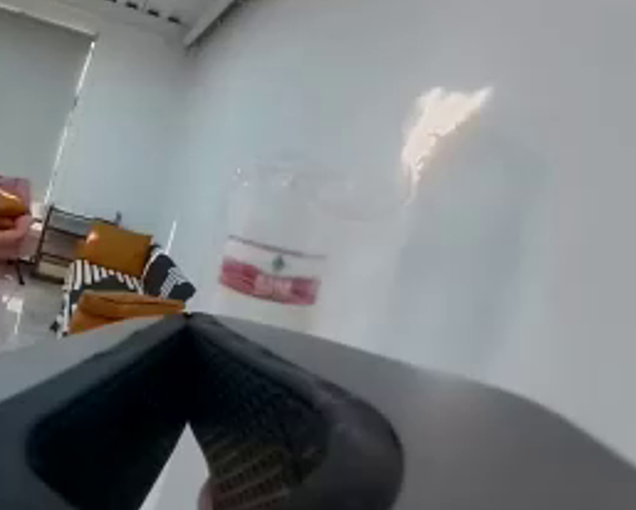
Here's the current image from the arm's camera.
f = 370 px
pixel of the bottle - (278, 251)
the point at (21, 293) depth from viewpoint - 2.40 m
